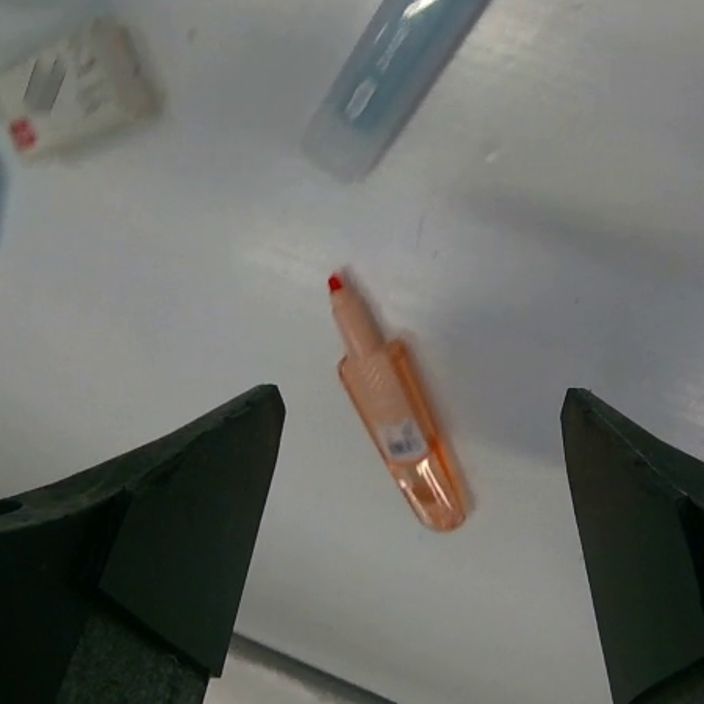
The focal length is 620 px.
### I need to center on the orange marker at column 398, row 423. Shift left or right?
left

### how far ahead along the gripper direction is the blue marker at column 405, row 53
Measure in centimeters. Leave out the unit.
10.0

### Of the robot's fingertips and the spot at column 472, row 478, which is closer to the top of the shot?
the robot's fingertips

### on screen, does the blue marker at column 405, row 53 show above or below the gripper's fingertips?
above

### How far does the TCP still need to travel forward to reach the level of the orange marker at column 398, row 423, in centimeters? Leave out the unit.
3.9

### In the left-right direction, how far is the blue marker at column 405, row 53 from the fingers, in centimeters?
left by 0.6

